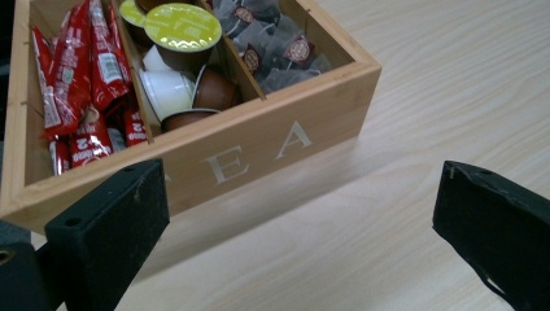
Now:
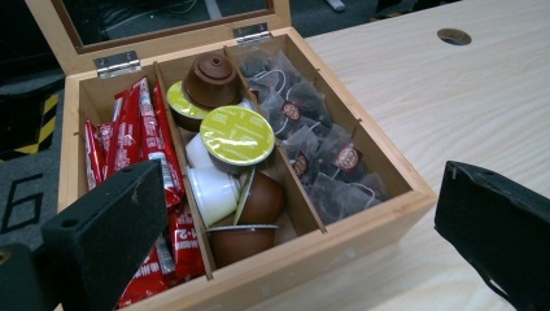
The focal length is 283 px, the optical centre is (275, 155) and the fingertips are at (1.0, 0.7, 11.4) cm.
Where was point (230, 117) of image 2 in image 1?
[175, 12]
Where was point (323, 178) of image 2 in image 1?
[276, 72]
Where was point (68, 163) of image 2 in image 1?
[17, 69]
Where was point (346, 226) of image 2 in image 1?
[287, 93]
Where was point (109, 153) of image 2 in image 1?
[56, 51]
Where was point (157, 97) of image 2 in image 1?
[111, 14]
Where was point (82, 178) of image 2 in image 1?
[33, 80]
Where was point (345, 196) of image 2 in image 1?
[293, 80]
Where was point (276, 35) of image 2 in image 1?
out of view
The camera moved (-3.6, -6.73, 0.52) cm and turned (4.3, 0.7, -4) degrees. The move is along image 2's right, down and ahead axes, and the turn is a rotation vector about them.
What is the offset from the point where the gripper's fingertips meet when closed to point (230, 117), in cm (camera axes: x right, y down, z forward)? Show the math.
Match in image 1: (175, 12)
Lens distortion: small
With the camera's turn undone = (175, 12) rotated by (-4.3, -0.7, 4) degrees = (184, 31)
Disparity in y = 31 − 117 = -86 px
Pixels from centre = 31 − 155 = -124 px
Depth = (focal length × move down − pixels from centre × move ahead) ÷ disparity = (283 × (-6.73) − (-124) × 0.52) ÷ (-86) = (-1904.59 − (-64.48)) ÷ (-86) = -1840.11 ÷ (-86) = 21.4 cm
Right of the camera = (x − centre x) × depth ÷ focal length = (230 − 275) × 21.4 ÷ 283 = -3.4 cm
Down from the camera = (y − centre y) × depth ÷ focal length = (117 − 155) × 21.4 ÷ 283 = -2.9 cm
From the fingertips = (right, down, depth) − fingertips = (-3.4, -2.9, 21.4) − (1.0, 0.7, 11.4) = (-4.4, -3.6, 10.0) cm
Would closing now pinch that exact spot? no
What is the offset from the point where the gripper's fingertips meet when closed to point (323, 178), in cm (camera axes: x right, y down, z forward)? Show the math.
Match in image 1: (276, 72)
Lens distortion: small
With the camera's turn undone = (276, 72) rotated by (-4.3, -0.7, 4) degrees = (278, 95)
Disparity in y = 95 − 178 = -83 px
Pixels from centre = 95 − 155 = -60 px
Depth = (focal length × move down − pixels from centre × move ahead) ÷ disparity = (283 × (-6.73) − (-60) × 0.52) ÷ (-83) = (-1904.59 − (-31.2)) ÷ (-83) = -1873.39 ÷ (-83) = 22.6 cm
Right of the camera = (x − centre x) × depth ÷ focal length = (323 − 275) × 22.6 ÷ 283 = 3.8 cm
Down from the camera = (y − centre y) × depth ÷ focal length = (178 − 155) × 22.6 ÷ 283 = 1.8 cm
From the fingertips = (right, down, depth) − fingertips = (3.8, 1.8, 22.6) − (1.0, 0.7, 11.4) = (2.8, 1.1, 11.2) cm
Would closing now pinch that exact spot? no
